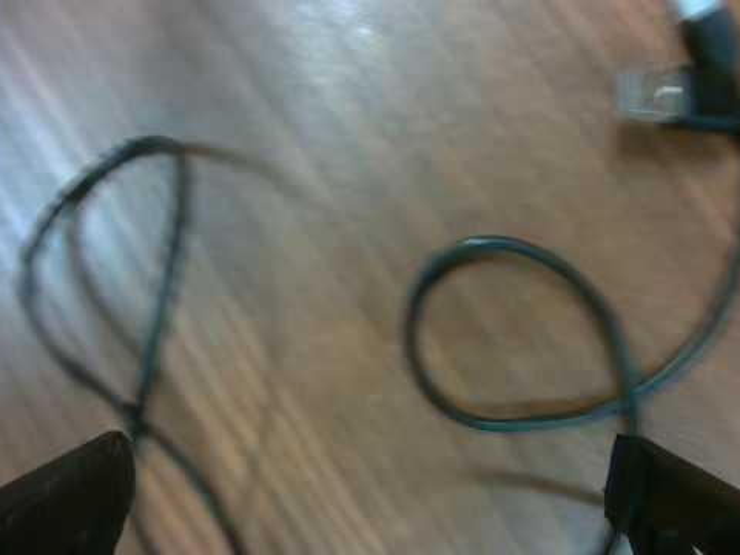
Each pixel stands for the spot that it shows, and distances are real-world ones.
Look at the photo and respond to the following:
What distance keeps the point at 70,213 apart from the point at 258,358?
0.244 ft

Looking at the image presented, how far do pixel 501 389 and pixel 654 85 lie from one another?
0.303 feet

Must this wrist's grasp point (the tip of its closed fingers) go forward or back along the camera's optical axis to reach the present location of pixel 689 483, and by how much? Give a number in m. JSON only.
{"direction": "back", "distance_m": 0.022}

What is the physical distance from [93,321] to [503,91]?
0.141 m

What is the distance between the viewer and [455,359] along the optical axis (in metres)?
0.142

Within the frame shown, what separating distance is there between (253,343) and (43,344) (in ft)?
0.228

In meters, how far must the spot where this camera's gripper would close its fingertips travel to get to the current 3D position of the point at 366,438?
0.053

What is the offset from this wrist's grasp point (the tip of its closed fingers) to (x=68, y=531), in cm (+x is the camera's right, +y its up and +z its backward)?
(-4.7, -0.4, 1.8)

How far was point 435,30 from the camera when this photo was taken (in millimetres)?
139

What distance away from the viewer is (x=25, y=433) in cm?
16.1

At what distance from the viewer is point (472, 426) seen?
14.2cm

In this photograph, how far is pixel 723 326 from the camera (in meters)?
0.132

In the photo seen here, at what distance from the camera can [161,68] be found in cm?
15.0

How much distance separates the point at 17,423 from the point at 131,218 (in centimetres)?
7.8

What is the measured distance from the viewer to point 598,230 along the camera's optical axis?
0.445 ft

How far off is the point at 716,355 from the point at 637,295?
26 millimetres

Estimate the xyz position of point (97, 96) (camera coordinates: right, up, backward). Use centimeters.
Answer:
(-8.3, 5.5, -15.3)

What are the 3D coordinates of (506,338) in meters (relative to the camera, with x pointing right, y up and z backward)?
(0.038, -0.017, -0.140)

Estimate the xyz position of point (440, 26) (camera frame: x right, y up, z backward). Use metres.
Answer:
(0.020, 0.070, -0.139)

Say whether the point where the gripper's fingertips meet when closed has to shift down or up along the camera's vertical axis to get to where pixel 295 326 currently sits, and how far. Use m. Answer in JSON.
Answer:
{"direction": "up", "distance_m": 0.020}

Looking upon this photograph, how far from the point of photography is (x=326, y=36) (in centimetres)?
14.3

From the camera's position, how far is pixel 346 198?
0.473ft
